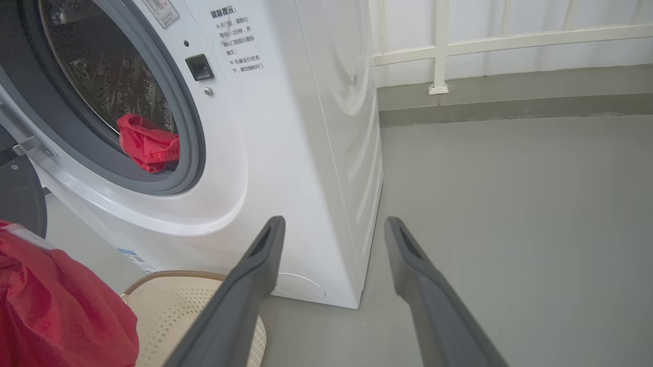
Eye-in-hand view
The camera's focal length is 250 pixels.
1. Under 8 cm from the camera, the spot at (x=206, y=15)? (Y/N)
N.
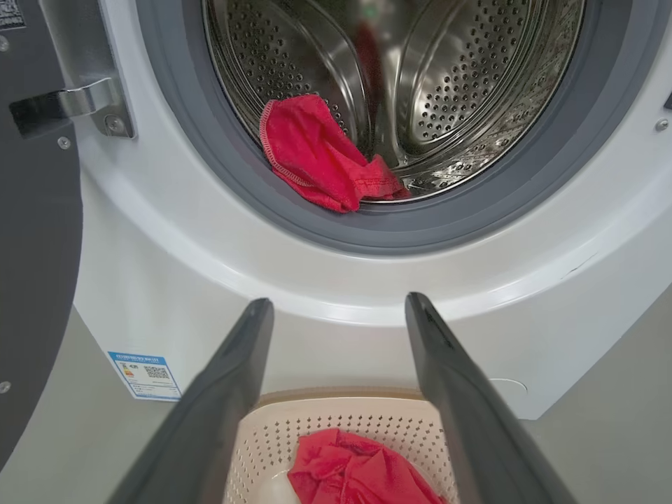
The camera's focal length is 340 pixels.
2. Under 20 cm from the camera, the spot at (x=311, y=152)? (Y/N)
N.
